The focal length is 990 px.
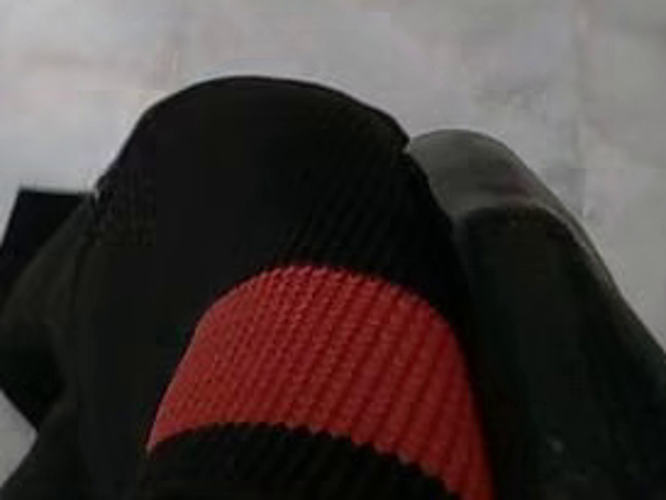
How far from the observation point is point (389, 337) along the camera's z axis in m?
0.062

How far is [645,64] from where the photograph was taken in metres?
0.797

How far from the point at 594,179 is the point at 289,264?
73.0 centimetres

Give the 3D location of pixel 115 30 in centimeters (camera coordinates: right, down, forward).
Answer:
(-16.0, -16.2, 70.9)

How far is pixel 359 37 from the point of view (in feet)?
2.452

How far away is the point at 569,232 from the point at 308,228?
0.019 m

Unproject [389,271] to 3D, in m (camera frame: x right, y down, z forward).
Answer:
(0.004, 0.001, 0.064)

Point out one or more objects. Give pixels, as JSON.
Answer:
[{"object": "red band", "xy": [284, 376]}]

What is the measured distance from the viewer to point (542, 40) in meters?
0.780

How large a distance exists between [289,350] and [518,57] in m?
0.743

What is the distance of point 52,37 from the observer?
69.9 centimetres

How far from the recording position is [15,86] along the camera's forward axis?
0.687 m

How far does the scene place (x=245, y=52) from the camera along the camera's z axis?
0.727 m

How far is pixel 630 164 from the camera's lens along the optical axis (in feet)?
2.542
